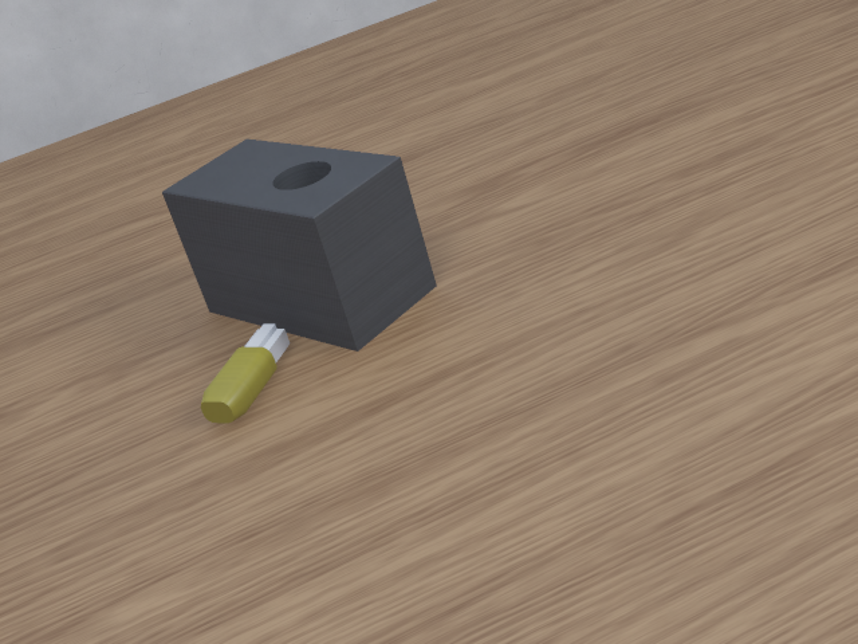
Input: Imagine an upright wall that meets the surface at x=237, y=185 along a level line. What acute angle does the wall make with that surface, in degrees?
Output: 90 degrees
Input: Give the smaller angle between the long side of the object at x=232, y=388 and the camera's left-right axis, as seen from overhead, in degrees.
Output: 71 degrees
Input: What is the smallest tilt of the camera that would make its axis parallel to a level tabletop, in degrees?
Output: 30 degrees
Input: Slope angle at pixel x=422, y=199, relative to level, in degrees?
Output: 0 degrees
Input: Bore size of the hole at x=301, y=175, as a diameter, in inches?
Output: 0.9 inches
